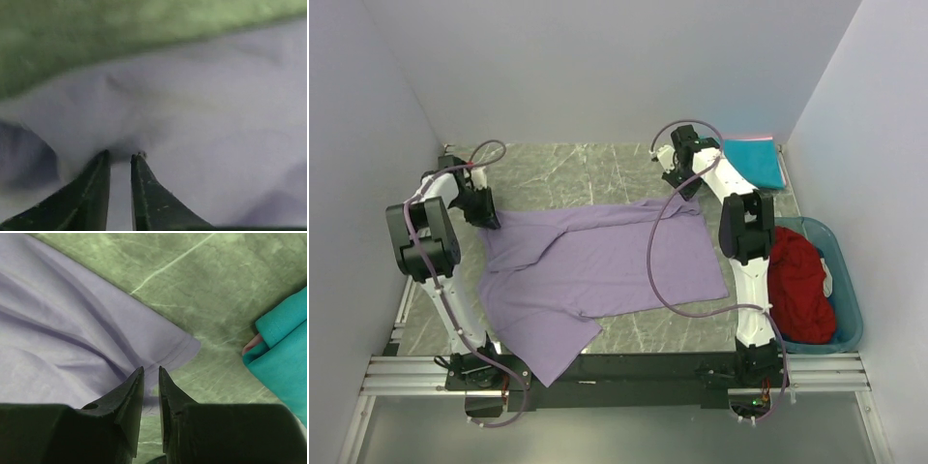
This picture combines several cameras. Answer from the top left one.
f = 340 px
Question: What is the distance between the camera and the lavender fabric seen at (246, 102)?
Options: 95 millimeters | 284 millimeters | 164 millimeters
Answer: 164 millimeters

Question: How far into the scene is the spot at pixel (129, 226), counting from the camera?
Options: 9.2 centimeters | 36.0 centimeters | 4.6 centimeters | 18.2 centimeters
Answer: 18.2 centimeters

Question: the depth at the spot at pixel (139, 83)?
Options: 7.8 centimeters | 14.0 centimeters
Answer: 14.0 centimeters

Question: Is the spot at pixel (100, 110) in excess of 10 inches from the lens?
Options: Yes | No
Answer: No

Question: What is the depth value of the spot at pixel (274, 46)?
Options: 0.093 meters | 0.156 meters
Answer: 0.156 meters

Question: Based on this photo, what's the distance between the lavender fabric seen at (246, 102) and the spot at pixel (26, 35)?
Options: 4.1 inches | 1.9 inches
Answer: 4.1 inches

